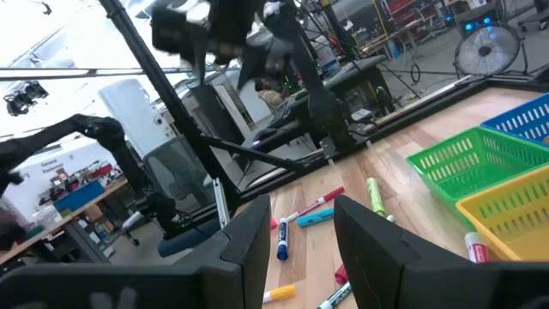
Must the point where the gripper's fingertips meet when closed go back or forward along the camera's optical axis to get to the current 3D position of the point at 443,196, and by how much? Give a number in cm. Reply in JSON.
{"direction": "forward", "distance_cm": 20.4}

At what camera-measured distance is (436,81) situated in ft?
11.516

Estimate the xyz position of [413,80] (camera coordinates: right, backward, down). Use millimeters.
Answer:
(1837, -3697, -1019)

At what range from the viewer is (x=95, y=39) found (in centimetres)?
350.0

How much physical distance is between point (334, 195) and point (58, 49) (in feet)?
13.802

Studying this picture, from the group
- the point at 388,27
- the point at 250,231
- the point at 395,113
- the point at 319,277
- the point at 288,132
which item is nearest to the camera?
the point at 250,231

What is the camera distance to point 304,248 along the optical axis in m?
0.458

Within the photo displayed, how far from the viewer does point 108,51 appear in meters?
3.570

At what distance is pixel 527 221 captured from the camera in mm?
273

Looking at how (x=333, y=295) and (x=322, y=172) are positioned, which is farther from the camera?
(x=322, y=172)

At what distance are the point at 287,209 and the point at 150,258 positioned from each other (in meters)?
3.096

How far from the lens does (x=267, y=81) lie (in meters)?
0.431

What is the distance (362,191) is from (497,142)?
0.223 meters

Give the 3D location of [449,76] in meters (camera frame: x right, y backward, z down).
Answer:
(2.174, -3.460, -0.999)

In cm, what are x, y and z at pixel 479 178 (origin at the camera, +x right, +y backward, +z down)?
(29.4, -40.0, 3.2)

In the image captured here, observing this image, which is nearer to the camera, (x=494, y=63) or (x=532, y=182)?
(x=532, y=182)

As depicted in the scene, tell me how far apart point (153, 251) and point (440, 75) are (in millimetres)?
4145

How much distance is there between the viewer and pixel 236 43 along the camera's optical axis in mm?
376

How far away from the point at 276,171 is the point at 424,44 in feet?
14.534

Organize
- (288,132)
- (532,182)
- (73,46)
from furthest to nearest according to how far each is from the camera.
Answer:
(73,46), (288,132), (532,182)

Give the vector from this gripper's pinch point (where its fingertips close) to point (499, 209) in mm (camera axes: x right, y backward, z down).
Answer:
(212, -166, 33)

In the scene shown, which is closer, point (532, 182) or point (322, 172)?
point (532, 182)

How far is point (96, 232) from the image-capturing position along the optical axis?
11.566ft

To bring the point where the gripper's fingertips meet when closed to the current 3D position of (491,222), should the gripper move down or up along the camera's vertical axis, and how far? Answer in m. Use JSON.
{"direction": "down", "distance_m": 0.048}

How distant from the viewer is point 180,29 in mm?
350

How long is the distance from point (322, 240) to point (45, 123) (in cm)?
469.4

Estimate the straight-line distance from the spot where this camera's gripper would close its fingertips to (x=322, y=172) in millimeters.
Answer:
616
